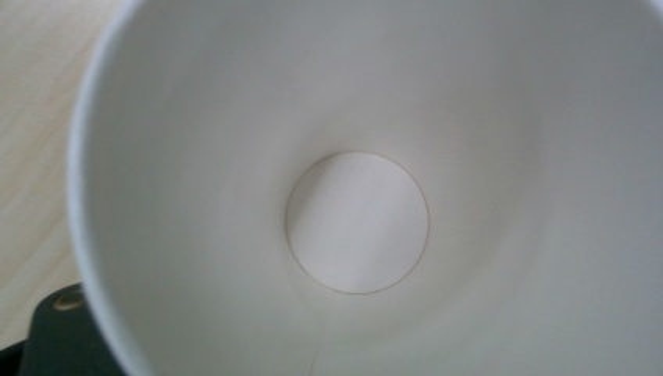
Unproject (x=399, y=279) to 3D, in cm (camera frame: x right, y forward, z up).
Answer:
(2.6, 13.0, -3.5)

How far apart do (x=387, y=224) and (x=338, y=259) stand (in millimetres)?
24

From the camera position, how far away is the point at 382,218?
0.461 feet

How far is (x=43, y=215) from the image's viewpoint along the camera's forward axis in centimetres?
15.3

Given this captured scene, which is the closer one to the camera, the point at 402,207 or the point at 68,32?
the point at 402,207

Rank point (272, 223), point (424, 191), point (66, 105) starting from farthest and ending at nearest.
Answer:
point (66, 105), point (424, 191), point (272, 223)

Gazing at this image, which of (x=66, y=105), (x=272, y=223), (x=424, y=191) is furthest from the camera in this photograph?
(x=66, y=105)

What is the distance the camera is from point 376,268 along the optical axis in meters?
0.135

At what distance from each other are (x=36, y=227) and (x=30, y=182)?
0.072ft

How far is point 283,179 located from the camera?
0.119 m

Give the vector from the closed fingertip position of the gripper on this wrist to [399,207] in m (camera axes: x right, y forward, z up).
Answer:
(0.019, 0.028, -0.001)

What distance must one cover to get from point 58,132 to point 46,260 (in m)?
0.060

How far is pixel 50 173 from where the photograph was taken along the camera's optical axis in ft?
0.514

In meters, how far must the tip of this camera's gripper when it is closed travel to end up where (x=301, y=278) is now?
0.031

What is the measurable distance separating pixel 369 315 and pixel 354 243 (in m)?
0.037

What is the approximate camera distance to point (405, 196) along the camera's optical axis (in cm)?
14.3

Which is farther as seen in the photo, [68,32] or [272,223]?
[68,32]

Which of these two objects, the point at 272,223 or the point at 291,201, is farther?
the point at 291,201

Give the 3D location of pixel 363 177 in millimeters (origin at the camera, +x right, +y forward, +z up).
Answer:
(13, 145, 4)

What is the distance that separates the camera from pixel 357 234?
0.139m

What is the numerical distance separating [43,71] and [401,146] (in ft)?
0.588

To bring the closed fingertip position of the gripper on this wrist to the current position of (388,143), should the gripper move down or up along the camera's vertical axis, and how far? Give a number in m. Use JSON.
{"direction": "up", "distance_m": 0.025}

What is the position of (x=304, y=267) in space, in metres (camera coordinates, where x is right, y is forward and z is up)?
(-0.011, 0.131, -0.030)

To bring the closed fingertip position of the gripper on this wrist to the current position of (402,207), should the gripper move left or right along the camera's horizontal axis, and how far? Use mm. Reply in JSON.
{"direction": "right", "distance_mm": 20}

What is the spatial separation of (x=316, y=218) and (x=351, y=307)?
41mm

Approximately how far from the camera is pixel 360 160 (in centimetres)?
14.6

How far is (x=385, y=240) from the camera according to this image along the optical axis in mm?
138
